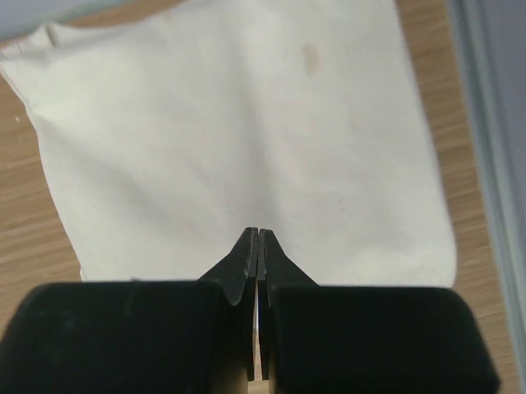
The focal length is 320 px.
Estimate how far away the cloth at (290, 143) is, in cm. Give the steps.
Physical span ≈ 28.5 cm
Endpoints: (39, 143), (431, 143)
Apparent span = 431 - 39 = 392 px
Distance from the camera = focal length · physical span / apparent span = 320 · 28.5 / 392 = 23.3 cm
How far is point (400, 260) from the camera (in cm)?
23.1
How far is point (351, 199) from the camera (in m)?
0.23
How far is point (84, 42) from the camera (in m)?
0.23
